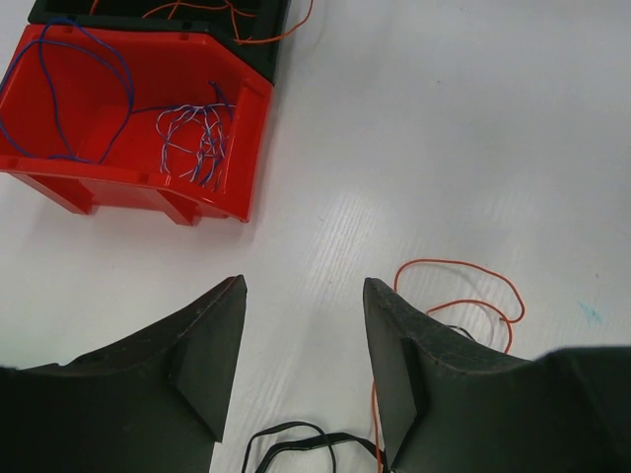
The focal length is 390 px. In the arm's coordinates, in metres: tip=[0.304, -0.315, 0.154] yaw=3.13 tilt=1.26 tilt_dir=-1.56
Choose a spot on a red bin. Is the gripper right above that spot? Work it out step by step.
Red bin: at (129, 118)
Going straight down, the gripper lands at: (324, 332)
Error right in the picture ≈ -0.172 m
Error up in the picture ≈ 0.188 m
Picture right, in the arm's axes = (cos(yaw), sin(yaw)) = (cos(3.13), sin(3.13)) = (-1.000, 0.012)
Picture up, in the arm's axes = (-sin(yaw), cos(yaw)) = (-0.012, -1.000)
Move = error right × picture right + error up × picture up = -0.172 × (-1.000, 0.012) + 0.188 × (-0.012, -1.000) = (0.170, -0.190) m
Goal = tip + move = (0.304, -0.315) + (0.170, -0.190) = (0.474, -0.505) m
Length of the move = √(0.170² + (-0.190)²) = 0.255 m
Lined up (within 0.02 m)? 0.255 ≥ 0.02, so no
